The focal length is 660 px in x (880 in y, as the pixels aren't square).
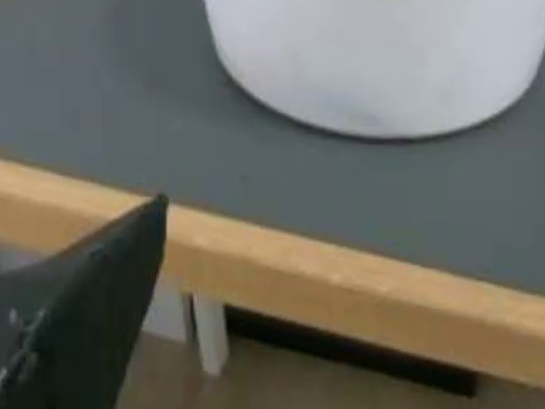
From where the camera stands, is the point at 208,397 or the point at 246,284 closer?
the point at 246,284

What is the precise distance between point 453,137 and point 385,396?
90.7 cm

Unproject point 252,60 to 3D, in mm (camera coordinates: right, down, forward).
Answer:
(-9, -53, 331)

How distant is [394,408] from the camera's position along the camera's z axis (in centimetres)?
116.2

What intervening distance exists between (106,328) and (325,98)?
223 mm

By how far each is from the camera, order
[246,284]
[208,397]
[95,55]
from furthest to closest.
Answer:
[208,397] → [95,55] → [246,284]

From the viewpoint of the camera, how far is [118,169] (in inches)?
12.53

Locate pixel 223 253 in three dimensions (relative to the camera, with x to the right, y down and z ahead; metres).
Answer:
(-0.020, 0.016, 0.288)

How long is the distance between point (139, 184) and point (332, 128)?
9.1cm

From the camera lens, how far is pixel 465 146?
31.8 cm

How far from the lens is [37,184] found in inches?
12.53

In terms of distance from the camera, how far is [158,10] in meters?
0.418

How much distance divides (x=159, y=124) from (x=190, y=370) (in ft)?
3.149

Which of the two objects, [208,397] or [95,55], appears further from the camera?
[208,397]

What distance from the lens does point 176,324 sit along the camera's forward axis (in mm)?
1287

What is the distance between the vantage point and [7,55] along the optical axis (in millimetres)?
385

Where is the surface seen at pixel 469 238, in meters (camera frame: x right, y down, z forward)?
(0.086, 0.011, 0.277)

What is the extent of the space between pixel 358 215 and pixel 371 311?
35mm

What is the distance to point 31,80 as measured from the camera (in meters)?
0.368

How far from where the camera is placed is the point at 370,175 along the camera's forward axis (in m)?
0.308

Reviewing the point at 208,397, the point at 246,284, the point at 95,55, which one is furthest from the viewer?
the point at 208,397

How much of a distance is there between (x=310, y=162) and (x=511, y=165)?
0.097 metres
